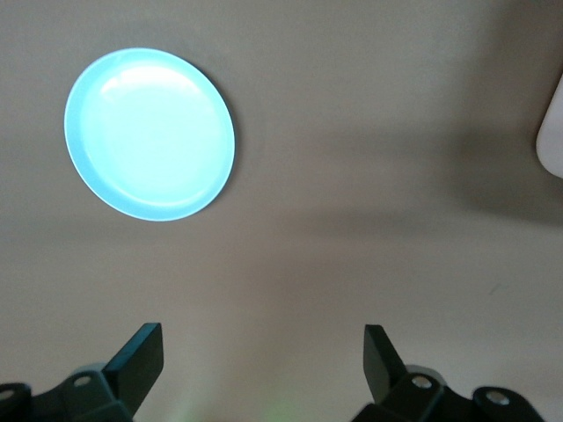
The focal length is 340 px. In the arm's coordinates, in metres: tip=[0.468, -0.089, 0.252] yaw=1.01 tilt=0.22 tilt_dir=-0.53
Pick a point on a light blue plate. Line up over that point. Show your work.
Light blue plate: at (149, 132)
Spot straight below the gripper: (274, 201)
Error right in the image: about -0.138 m
Error up in the image: about 0.084 m
Image right, in the arm's axes = (cos(yaw), sin(yaw)) = (cos(1.01), sin(1.01)) = (0.532, 0.847)
Image up, in the arm's axes = (-sin(yaw), cos(yaw)) = (-0.847, 0.532)
Move = error right * image right + error up * image up = -0.138 * (0.532, 0.847) + 0.084 * (-0.847, 0.532) = (-0.145, -0.072) m
Target = tip + move = (0.468, -0.089) + (-0.145, -0.072) = (0.323, -0.161) m
Distance to move = sqrt((-0.145)^2 + (-0.072)^2) = 0.162 m
Lined up before moving (within 0.02 m)? 0.162 >= 0.02, so no
